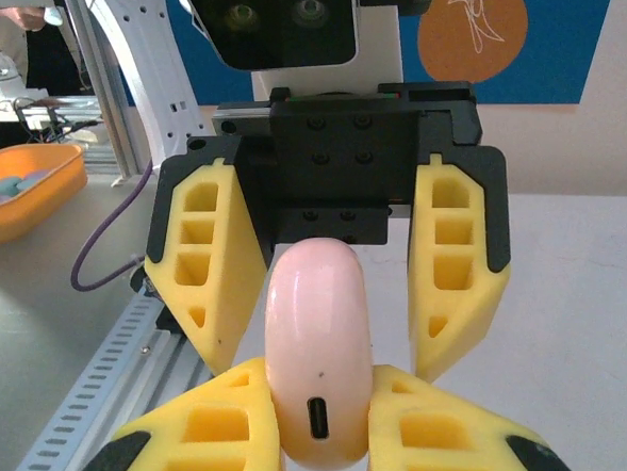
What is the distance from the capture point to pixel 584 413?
13.81 inches

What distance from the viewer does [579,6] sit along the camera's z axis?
1.945 ft

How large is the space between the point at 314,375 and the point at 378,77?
11.5 centimetres

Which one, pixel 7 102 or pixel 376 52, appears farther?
pixel 7 102

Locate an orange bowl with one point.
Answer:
(26, 184)

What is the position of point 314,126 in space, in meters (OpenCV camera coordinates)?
(0.000, -0.038, 0.145)

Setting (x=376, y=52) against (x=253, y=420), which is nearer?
(x=253, y=420)

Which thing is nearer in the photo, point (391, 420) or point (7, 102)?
point (391, 420)

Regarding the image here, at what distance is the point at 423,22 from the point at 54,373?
0.657 meters

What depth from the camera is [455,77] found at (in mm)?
666

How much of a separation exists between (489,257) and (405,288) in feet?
1.303

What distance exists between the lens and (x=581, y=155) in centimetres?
71.2

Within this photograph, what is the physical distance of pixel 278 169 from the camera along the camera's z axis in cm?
16.1

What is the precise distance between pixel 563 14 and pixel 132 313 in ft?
2.350

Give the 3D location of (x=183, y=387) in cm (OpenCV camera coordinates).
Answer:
(-12.2, 14.3, 39.4)

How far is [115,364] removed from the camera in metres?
0.419

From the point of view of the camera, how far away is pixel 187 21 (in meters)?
0.658

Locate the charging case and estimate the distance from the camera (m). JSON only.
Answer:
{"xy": [314, 323], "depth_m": 0.073}

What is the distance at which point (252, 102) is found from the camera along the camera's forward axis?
6.25 inches
